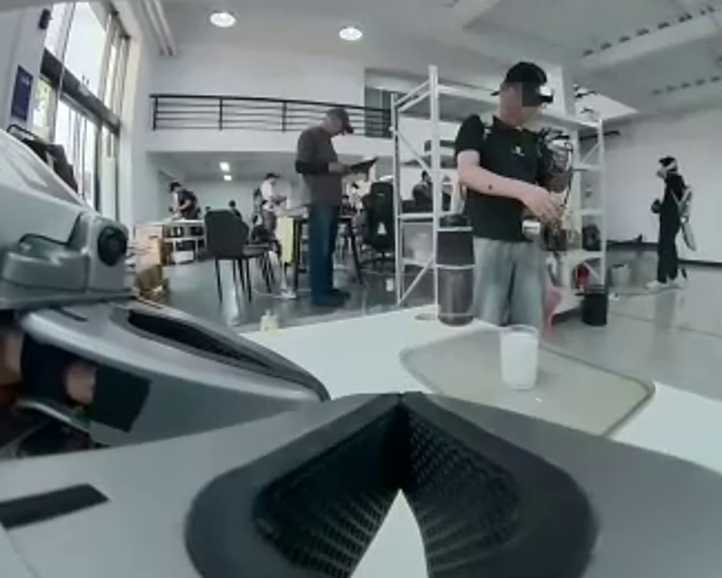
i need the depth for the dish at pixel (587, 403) 0.39 m
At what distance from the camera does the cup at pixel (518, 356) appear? 0.45 m
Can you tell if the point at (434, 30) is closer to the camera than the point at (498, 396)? no
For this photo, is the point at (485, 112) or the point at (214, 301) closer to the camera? the point at (485, 112)
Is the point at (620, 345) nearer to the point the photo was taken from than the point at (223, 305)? yes
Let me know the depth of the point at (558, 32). 2.53 m
